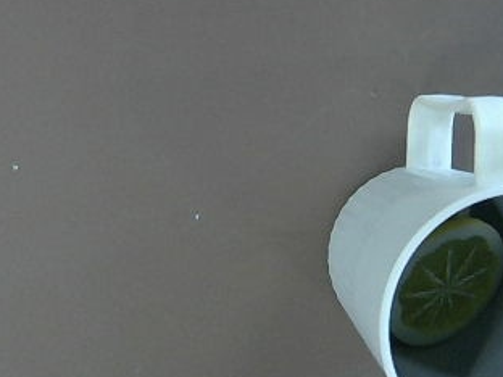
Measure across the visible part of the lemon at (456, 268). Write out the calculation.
Real size: about 5.9 cm
Edges: (409, 344), (486, 223)
Size in pixels = sqrt((486 - 409)^2 + (344 - 223)^2) = 143 px
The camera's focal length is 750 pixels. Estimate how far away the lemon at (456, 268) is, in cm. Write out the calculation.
Distance from the camera = focal length * real size / size in pixels = 750 * 5.9 / 143 = 30.9 cm
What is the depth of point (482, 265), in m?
0.308
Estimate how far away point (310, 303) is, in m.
0.323
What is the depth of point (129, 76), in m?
0.311
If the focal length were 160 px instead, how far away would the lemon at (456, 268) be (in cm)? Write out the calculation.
Distance from the camera = focal length * real size / size in pixels = 160 * 5.9 / 143 = 6.6 cm
